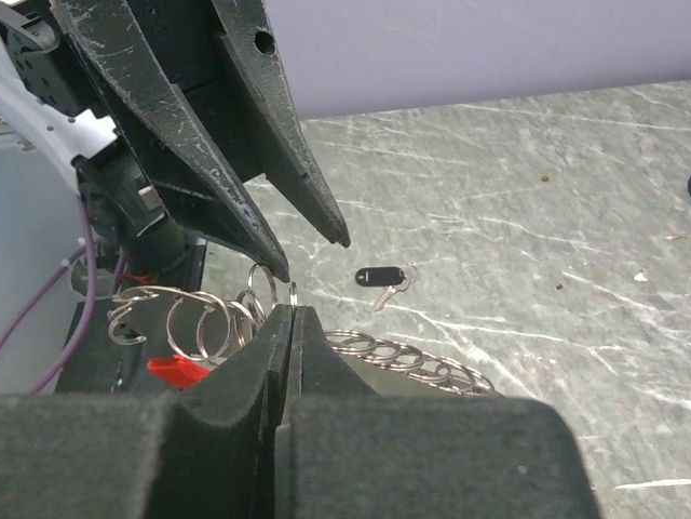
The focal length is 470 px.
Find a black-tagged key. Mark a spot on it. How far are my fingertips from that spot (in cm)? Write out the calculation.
Where the fingertips would meet: at (294, 316), depth ≈ 14.9 cm
Black-tagged key: at (373, 276), depth ≈ 47.7 cm
Ahead = object depth − fingertip depth = 47.7 − 14.9 = 32.8 cm
Right of the fingertips ≈ 6.7 cm
Down from the fingertips ≈ 0.1 cm
Total distance = √(ahead² + right² + down²) = √(32.8² + 6.7² + 0.1²) = 33.5 cm
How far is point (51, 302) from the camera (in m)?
0.495
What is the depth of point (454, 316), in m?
0.439
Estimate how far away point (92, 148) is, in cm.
40.3
